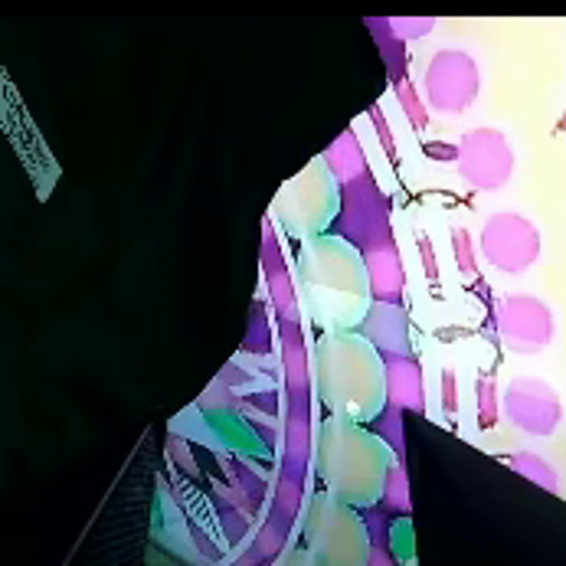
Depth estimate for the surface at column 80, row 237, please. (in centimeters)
33.0 cm
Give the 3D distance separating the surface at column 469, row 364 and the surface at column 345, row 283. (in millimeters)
54 mm
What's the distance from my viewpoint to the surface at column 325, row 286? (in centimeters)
27.9 cm
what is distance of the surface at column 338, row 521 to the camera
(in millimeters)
300 mm
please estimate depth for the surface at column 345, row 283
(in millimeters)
273 mm
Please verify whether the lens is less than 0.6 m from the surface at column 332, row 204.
Yes
